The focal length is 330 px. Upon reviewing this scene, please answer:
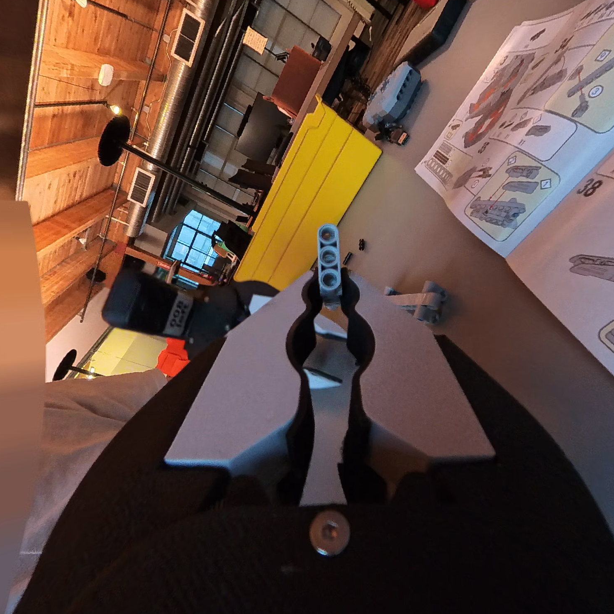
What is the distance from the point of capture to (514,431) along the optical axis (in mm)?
66

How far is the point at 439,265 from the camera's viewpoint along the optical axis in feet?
0.704

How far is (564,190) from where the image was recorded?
0.460ft

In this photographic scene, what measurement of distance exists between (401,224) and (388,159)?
159 mm

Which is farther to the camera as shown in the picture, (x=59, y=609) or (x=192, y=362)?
(x=192, y=362)

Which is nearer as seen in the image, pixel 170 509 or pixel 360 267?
pixel 170 509

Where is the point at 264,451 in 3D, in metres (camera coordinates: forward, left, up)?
(0.068, 0.008, -0.028)

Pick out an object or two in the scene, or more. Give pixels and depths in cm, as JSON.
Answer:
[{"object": "grey three-hole beam", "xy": [329, 259], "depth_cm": 11.7}, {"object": "grey block model", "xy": [394, 95], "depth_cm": 39.0}, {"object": "yellow bin", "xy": [313, 194], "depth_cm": 46.3}]

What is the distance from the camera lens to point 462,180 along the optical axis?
196 mm

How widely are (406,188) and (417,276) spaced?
12.7 cm

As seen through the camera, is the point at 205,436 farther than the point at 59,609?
Yes

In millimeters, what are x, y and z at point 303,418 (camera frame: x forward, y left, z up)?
(74, 0, -24)

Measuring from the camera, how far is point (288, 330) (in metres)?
0.098

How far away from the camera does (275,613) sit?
4.4 centimetres

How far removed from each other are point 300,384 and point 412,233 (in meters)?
0.221

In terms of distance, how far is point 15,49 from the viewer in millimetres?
2209

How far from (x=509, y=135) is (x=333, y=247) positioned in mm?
131

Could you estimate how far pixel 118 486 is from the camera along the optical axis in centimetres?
6.4
